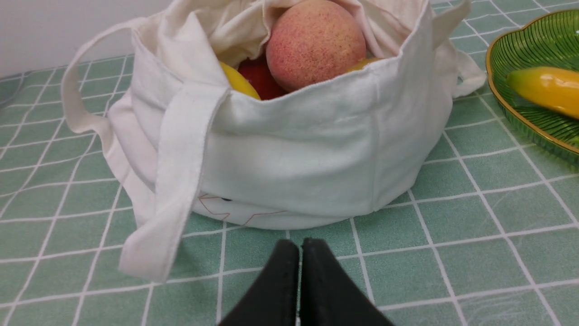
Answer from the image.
Depth of the spot at 358,39 from the viewer?
A) 28.7 cm
B) 61.4 cm

A)

hey which is further back, the spot at 206,221 or the spot at 106,64
A) the spot at 106,64
B) the spot at 206,221

A)

What's the depth to the spot at 497,107?
A) 36.7 cm
B) 57.9 cm

A)

Say how far the spot at 206,221 is from the spot at 263,69.
A) 19.8 cm
B) 12.3 cm

B)

What's the straight distance from the spot at 106,64 over to the spot at 40,308?
A) 64.8 cm
B) 35.2 cm

B)

Depth estimate for the spot at 40,308, please.
A) 26.9 cm
B) 41.4 cm
C) 11.4 cm
D) 17.5 cm

A)

what depth is the spot at 247,242 at
A) 28.9 cm
B) 15.1 cm
C) 7.9 cm
D) 4.1 cm

A)

